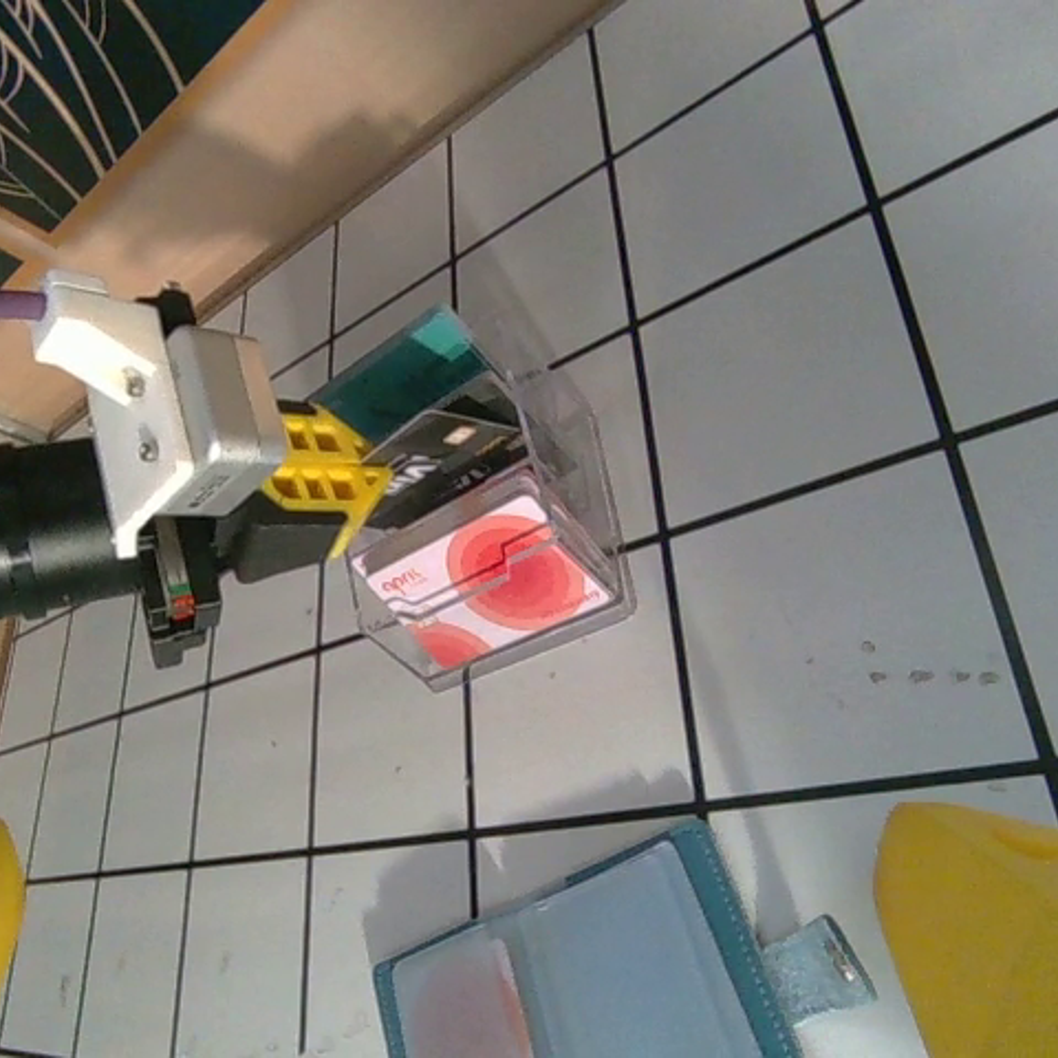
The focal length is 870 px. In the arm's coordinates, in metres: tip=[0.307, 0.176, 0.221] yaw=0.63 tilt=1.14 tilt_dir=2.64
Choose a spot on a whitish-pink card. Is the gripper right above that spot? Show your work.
Whitish-pink card: at (463, 1019)
Spot straight below the gripper: (984, 945)
Error right in the picture ≈ -0.173 m
Error up in the picture ≈ -0.015 m
Picture right, in the arm's axes = (cos(yaw), sin(yaw)) = (cos(0.63), sin(0.63)) = (0.808, 0.589)
Picture up, in the arm's axes = (-sin(yaw), cos(yaw)) = (-0.589, 0.808)
Move = error right * picture right + error up * picture up = -0.173 * (0.808, 0.589) + (-0.015) * (-0.589, 0.808) = (-0.131, -0.114) m
Target = tip + move = (0.307, 0.176) + (-0.131, -0.114) = (0.176, 0.062) m
Distance to move = sqrt((-0.131)^2 + (-0.114)^2) = 0.174 m
Lined up (within 0.02 m)? 0.174 >= 0.02, so no
